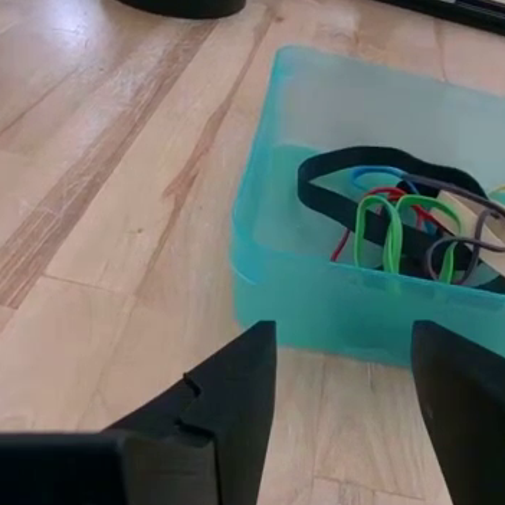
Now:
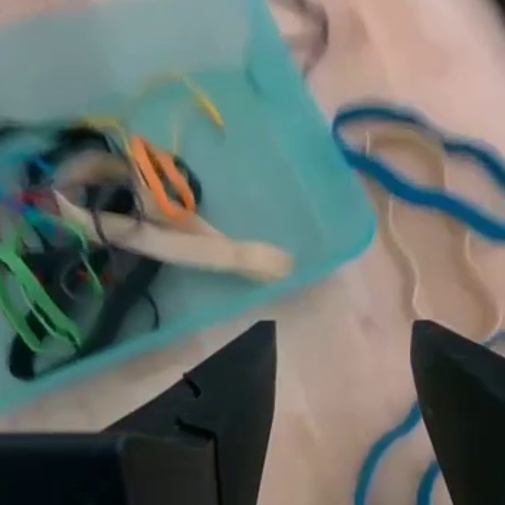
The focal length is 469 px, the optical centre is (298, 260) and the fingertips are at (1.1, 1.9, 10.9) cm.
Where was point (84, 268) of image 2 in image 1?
[448, 251]
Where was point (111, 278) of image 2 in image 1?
[467, 282]
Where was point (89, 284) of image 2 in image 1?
[445, 265]
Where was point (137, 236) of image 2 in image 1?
[502, 260]
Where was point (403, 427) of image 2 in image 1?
out of view
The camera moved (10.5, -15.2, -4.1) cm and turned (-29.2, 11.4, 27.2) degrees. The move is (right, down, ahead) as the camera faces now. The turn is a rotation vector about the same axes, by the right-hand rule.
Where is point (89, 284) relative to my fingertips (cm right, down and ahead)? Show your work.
Same point in image 1: (445, 265)
Lens distortion: small
With the camera's turn undone = (445, 265) rotated by (29.2, -11.4, -27.2) degrees = (287, -40)
Shift in y = -40 - 284 = -324 px
Pixels from centre = -40 - 260 = -300 px
Depth = (focal length * move down - pixels from centre * move ahead) / shift = (469 * (-15.2) - (-300) * (-4.1)) / (-324) = (-7128.8 - 1230) / (-324) = -8358.8 / (-324) = 25.8 cm
Right of the camera = (x - centre x) * depth / focal length = (89 - 298) * 25.8 / 469 = -11.5 cm
Down from the camera = (y - centre y) * depth / focal length = (284 - 260) * 25.8 / 469 = 1.3 cm
From the fingertips = (right, down, depth) - fingertips = (-11.5, 1.3, 25.8) - (1.1, 1.9, 10.9) = (-12.6, -0.6, 14.9) cm
Between the fingers? no
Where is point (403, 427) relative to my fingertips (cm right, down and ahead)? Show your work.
Same point in image 1: out of view, so can't triangulate
Estimated depth: about 27.1 cm
Right of the camera = (x - centre x) * depth / focal length = (403 - 298) * 27.1 / 469 = 6.1 cm
Down from the camera = (y - centre y) * depth / focal length = (427 - 260) * 27.1 / 469 = 9.6 cm
From the fingertips = (right, down, depth) - fingertips = (6.1, 9.6, 27.1) - (1.1, 1.9, 10.9) = (5.0, 7.7, 16.2) cm
Between the fingers? no
